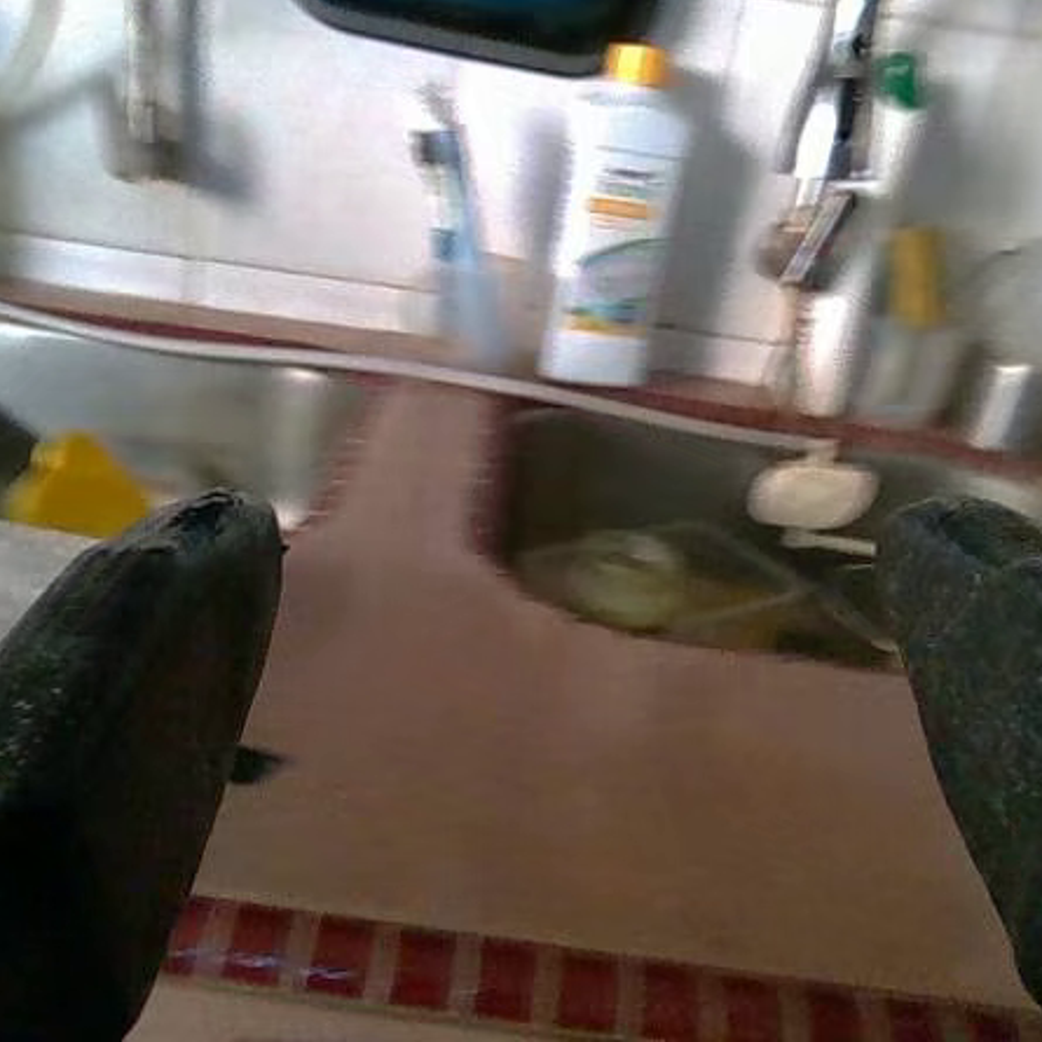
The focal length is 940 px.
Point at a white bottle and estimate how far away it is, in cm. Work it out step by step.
Position in the image: (612, 225)
Edges: (598, 385), (635, 45)
Span in the image = sqrt((635 - 598)**2 + (385 - 45)**2) = 342 px
True span ~ 22.2 cm
Depth = focal length * true span / span in the image = 940 * 22.2 / 342 = 61.0 cm
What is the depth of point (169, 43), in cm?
65.3
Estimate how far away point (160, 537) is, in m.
0.080
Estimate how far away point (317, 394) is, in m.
0.632
